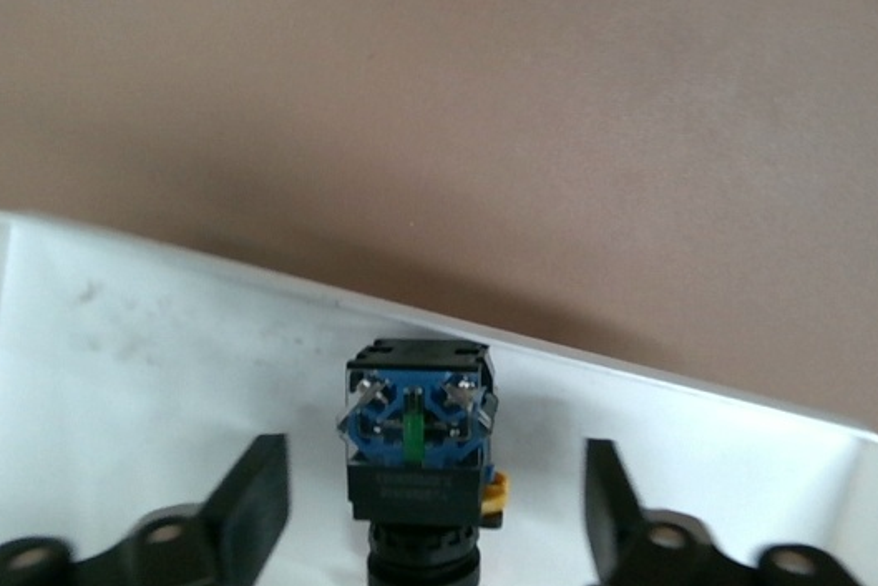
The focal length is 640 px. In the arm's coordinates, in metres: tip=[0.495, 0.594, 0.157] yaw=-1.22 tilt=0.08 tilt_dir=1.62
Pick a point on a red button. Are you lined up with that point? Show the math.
Red button: at (420, 459)
Where the gripper would land: (439, 462)
Offset right in the picture: about -0.005 m
Offset up in the picture: about 0.002 m
Picture right, in the arm's axes = (cos(yaw), sin(yaw)) = (cos(-1.22), sin(-1.22)) = (0.344, -0.939)
Picture up, in the arm's axes = (-sin(yaw), cos(yaw)) = (0.939, 0.344)
Move = offset right * picture right + offset up * picture up = -0.005 * (0.344, -0.939) + 0.002 * (0.939, 0.344) = (0.000, 0.005) m
Target = tip + move = (0.495, 0.594) + (0.000, 0.005) = (0.495, 0.599) m
Distance to move = sqrt(0.000^2 + 0.005^2) = 0.005 m
Lined up (within 0.02 m)? 0.005 < 0.02, so yes
